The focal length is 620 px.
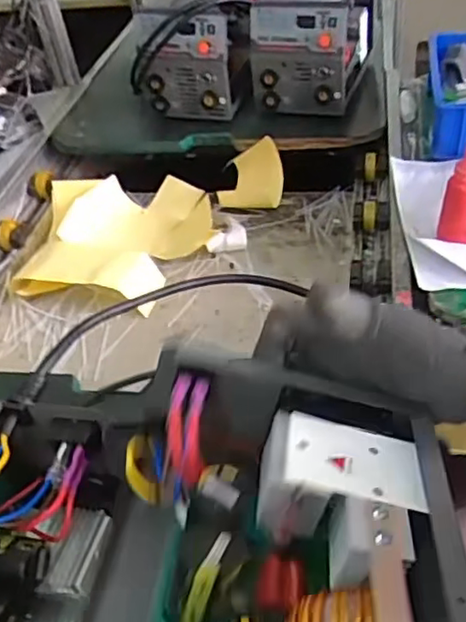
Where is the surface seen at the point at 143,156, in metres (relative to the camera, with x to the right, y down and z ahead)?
(-0.154, -0.266, 1.116)

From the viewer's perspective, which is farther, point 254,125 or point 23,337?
point 254,125

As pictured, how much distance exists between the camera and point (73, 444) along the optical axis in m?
0.390

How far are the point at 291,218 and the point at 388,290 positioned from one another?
30.2cm

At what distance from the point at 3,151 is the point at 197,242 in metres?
0.441

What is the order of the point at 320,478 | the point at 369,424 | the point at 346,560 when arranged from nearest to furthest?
the point at 346,560 → the point at 320,478 → the point at 369,424

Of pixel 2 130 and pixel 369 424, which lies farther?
pixel 2 130

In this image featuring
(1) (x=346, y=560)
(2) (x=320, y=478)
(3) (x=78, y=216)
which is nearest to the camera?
(1) (x=346, y=560)

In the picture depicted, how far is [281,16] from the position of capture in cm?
103.4

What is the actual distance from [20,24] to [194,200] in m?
0.565

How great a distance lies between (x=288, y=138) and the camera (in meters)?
1.063

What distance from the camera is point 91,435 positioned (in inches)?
15.41

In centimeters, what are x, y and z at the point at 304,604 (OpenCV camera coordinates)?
(3.3, 13.6, 27.2)

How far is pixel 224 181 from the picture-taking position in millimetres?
1059

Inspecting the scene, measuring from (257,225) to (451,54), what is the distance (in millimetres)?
434

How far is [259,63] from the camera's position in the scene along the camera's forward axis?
3.598ft

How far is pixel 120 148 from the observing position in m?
1.108

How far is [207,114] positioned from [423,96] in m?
0.384

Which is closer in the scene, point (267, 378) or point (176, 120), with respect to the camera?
point (267, 378)

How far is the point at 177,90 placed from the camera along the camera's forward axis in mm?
1124

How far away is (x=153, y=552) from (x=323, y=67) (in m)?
0.911

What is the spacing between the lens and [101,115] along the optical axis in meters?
1.254

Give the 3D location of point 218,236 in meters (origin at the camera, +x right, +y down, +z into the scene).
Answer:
(-0.022, -0.113, 0.965)
